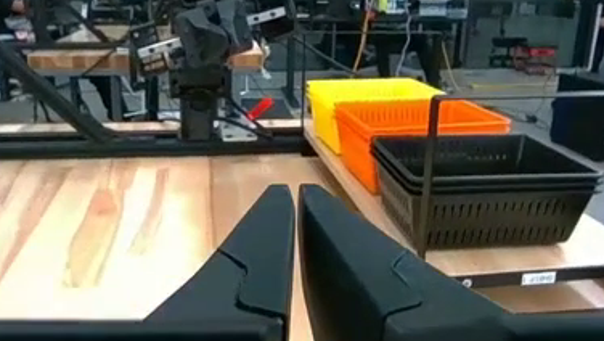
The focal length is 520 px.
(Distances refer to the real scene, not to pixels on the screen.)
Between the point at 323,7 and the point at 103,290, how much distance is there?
12.954ft

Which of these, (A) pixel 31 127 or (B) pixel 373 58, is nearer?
(A) pixel 31 127

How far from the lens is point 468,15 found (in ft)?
14.834

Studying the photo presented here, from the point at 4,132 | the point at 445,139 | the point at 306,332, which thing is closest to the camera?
the point at 306,332

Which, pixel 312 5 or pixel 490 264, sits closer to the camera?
pixel 490 264

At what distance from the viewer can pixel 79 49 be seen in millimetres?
1832

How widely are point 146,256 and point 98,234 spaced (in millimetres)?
72

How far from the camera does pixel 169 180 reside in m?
0.661

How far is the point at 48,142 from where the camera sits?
2.428 ft

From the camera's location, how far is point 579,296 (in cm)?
45.0

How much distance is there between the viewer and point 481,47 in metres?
4.682

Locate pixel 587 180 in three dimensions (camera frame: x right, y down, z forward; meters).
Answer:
(0.219, 0.007, 0.428)

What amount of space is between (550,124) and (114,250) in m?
3.966

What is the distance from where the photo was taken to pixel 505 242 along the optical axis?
1.435ft

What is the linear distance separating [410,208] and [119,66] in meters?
1.520

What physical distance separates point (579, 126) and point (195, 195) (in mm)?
3502

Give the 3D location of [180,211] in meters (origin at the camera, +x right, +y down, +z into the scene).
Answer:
(-0.136, 0.045, 0.580)

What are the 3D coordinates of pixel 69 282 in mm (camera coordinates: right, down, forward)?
(-199, 96, 440)

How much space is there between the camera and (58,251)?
0.483m

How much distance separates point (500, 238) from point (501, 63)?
4688mm

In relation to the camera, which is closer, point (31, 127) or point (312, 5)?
point (31, 127)

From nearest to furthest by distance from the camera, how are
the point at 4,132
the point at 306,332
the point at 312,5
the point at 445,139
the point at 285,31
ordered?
the point at 306,332, the point at 445,139, the point at 285,31, the point at 4,132, the point at 312,5

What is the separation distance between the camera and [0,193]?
59.7 centimetres
